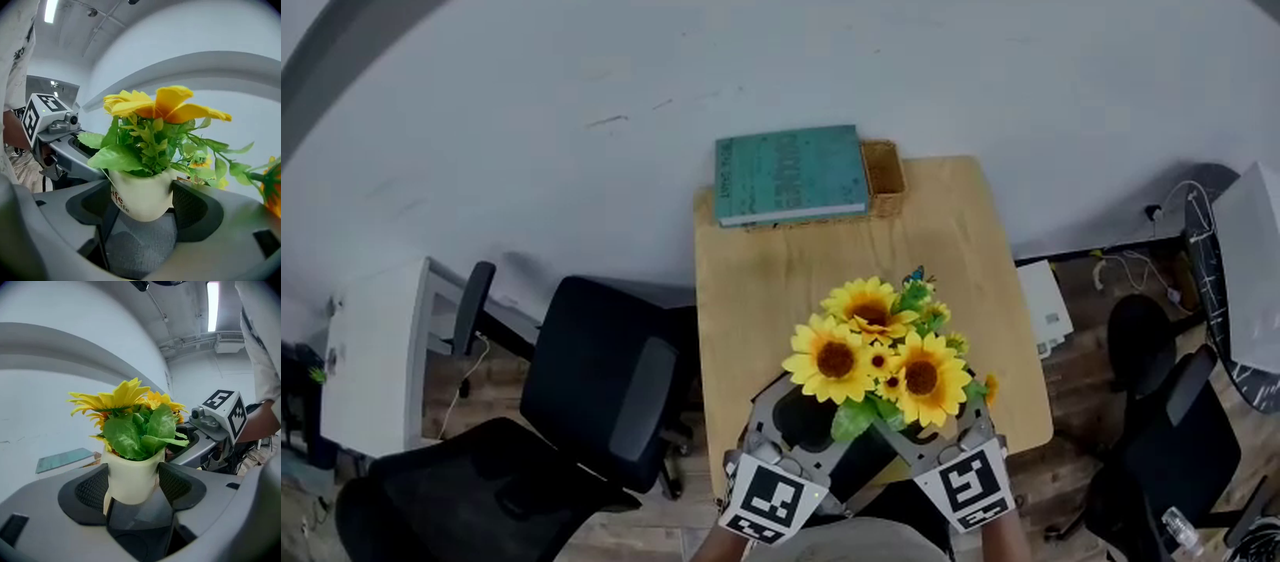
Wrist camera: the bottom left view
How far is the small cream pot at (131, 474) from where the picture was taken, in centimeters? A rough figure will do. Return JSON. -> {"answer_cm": 8}
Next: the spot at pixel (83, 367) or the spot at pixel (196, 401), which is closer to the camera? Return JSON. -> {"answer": "spot at pixel (83, 367)"}
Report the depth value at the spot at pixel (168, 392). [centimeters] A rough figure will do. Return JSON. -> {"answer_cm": 191}
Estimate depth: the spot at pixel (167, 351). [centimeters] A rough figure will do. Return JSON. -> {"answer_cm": 212}
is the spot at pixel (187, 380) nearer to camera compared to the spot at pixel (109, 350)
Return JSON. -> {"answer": false}
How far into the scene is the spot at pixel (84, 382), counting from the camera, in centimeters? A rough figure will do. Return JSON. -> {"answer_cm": 45}
